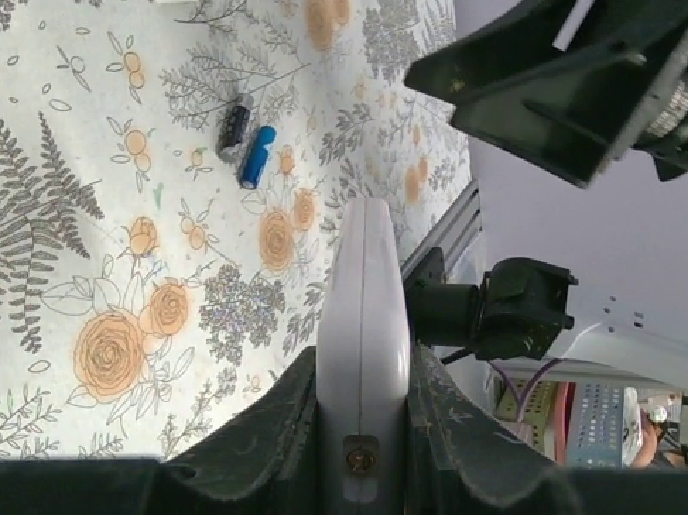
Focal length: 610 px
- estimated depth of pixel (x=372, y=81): 0.53 m
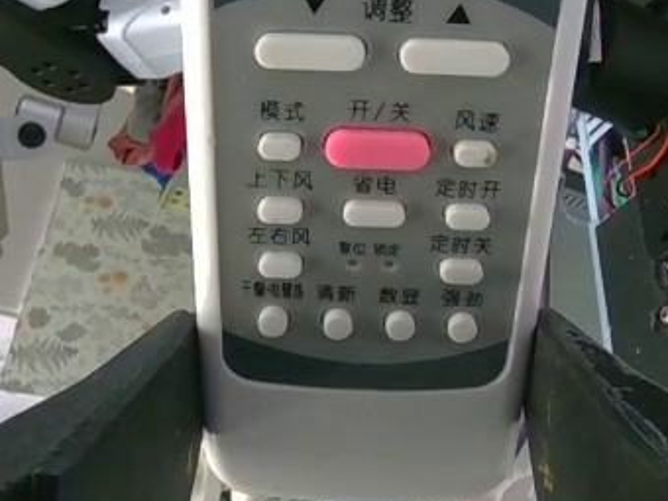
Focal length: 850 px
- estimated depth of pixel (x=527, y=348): 0.13 m
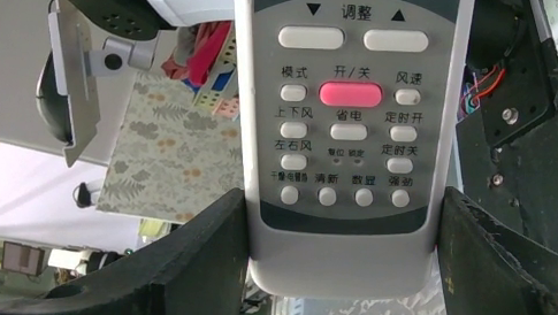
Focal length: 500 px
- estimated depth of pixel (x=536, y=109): 0.37 m
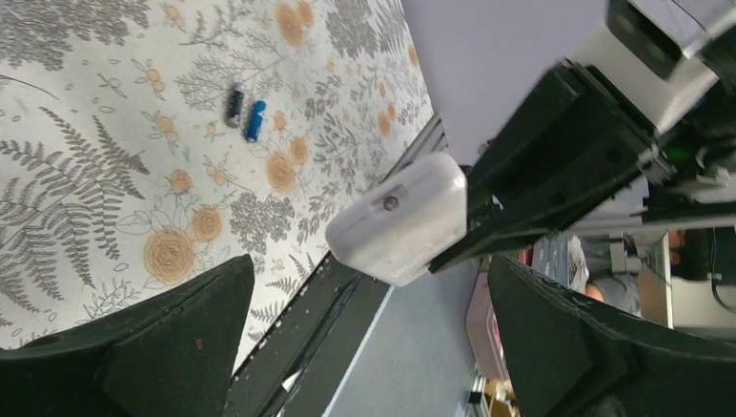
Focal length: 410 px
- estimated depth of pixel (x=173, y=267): 0.30 m
